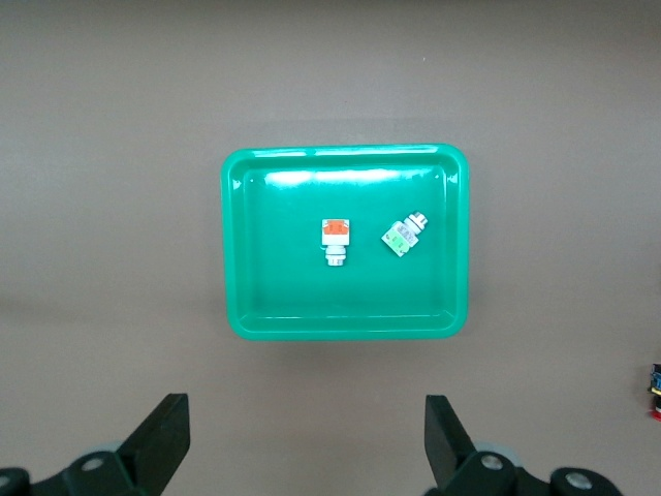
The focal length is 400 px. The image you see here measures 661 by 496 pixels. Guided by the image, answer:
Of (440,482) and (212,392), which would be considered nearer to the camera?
(440,482)

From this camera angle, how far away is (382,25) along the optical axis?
1.765 ft

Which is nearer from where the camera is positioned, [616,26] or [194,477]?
[616,26]

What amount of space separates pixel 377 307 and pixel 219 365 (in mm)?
251

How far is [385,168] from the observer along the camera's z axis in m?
0.56

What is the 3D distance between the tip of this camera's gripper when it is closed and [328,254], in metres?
0.39

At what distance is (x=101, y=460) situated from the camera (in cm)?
10.5

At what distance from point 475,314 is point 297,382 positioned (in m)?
0.28

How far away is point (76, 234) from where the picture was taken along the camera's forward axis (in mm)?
582

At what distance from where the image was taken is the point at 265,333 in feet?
1.84

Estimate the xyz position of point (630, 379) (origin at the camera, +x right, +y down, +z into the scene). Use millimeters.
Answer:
(433, 185, 579)

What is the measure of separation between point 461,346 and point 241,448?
36.7cm

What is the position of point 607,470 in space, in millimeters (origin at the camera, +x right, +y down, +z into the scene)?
(410, 326, 595)

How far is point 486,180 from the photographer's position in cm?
55.6

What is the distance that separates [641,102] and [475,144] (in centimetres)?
22.8

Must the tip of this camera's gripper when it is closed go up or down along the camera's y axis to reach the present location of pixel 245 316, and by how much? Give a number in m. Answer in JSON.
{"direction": "down", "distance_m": 0.030}

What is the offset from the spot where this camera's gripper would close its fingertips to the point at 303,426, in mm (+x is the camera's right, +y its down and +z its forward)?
(-36, 200, 438)

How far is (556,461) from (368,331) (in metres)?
0.35

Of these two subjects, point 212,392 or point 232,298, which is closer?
point 232,298

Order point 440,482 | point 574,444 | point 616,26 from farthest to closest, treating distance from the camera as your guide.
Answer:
point 574,444 → point 616,26 → point 440,482

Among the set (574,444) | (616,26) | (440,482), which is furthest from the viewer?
(574,444)

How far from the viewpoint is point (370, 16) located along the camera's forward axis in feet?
1.76

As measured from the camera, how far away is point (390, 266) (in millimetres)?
574

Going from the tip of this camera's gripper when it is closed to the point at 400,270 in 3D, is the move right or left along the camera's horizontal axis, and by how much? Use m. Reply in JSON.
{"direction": "right", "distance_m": 0.106}

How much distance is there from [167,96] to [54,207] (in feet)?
0.77

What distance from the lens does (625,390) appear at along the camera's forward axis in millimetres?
581

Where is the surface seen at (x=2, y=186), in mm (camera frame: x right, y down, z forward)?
(-482, -96, 578)
